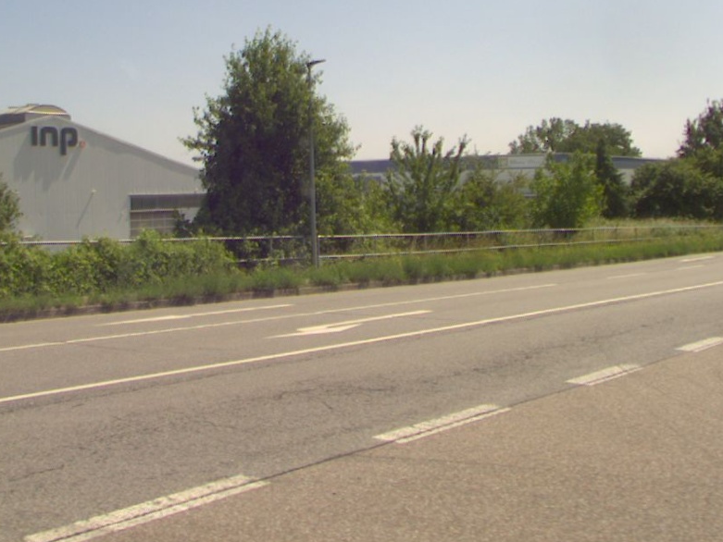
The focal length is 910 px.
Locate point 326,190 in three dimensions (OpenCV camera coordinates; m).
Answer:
(-1.11, -2.40, 27.87)

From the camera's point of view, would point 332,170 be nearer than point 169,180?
Yes

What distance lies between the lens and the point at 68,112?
57383mm

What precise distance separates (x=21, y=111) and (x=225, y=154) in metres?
35.0

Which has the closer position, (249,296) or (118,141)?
(249,296)

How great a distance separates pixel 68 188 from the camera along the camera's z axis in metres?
56.9

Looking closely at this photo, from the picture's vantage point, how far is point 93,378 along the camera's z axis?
8.80 m

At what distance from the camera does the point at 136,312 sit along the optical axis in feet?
55.5

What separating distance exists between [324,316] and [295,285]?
234 inches

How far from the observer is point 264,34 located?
88.4 ft

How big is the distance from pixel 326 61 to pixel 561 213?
2185cm

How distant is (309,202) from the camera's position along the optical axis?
2830 centimetres

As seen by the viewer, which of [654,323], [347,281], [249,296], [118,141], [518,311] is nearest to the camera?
[654,323]

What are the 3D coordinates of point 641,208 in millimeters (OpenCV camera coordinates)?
(20746, -4614, 72072)

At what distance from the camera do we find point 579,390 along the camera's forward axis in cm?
868

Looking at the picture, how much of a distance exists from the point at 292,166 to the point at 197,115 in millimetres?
3377

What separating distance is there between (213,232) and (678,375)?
1660 centimetres

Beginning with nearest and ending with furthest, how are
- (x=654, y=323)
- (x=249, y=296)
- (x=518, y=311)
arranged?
(x=654, y=323)
(x=518, y=311)
(x=249, y=296)

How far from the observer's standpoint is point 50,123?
55.6 m

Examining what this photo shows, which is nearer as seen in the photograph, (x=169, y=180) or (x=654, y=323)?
(x=654, y=323)

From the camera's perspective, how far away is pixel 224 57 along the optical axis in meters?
26.6

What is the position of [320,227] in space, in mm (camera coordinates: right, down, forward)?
(-1278, -1273, 27784)

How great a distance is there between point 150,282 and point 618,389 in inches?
559
